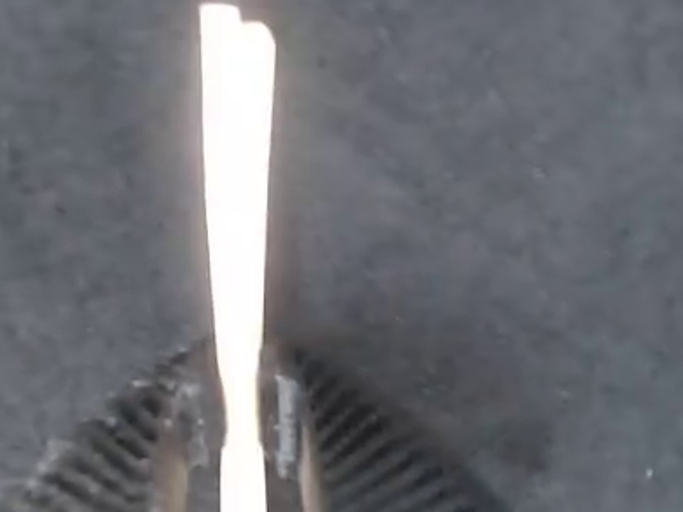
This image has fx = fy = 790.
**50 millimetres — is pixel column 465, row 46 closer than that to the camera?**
No

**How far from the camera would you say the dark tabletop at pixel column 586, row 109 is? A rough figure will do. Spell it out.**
One hundred seven millimetres

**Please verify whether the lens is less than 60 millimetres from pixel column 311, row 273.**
No

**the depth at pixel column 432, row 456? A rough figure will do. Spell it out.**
Ninety-nine millimetres

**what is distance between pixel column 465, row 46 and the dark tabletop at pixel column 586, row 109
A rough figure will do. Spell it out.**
Eighteen millimetres

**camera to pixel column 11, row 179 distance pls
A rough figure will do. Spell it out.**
One hundred nine millimetres

